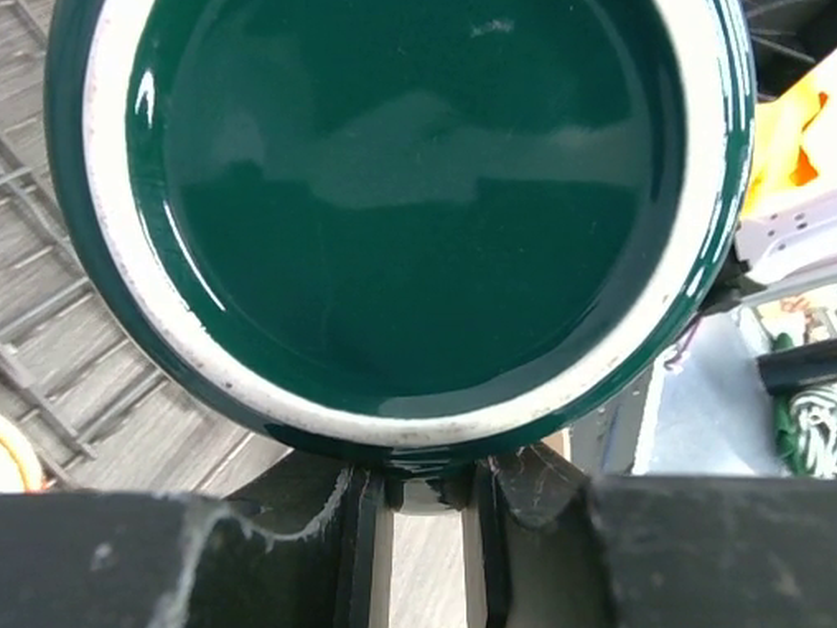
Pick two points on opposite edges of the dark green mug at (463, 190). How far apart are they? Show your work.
Real size ≈ 7.6 cm
Endpoints: (58, 190), (742, 190)
Apparent size = 742 − 58 = 684 px
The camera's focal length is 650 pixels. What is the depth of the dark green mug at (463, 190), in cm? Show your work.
Distance from the camera = focal length × real size ÷ apparent size = 650 × 7.6 ÷ 684 = 7.2 cm
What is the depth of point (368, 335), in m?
0.081
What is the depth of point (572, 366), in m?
0.076
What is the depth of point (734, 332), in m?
1.014
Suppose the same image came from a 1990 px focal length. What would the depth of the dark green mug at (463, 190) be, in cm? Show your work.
Distance from the camera = focal length × real size ÷ apparent size = 1990 × 7.6 ÷ 684 = 22.1 cm
